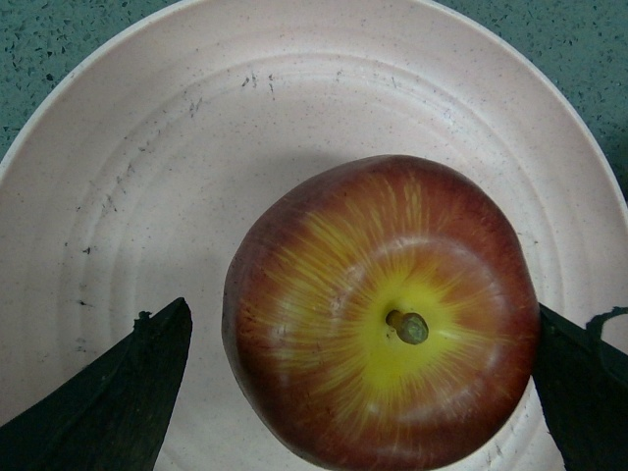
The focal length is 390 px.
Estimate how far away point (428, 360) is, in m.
0.080
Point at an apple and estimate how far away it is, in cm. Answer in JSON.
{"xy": [380, 306], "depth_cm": 7.8}
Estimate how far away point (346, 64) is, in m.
0.149
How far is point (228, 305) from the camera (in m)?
0.092
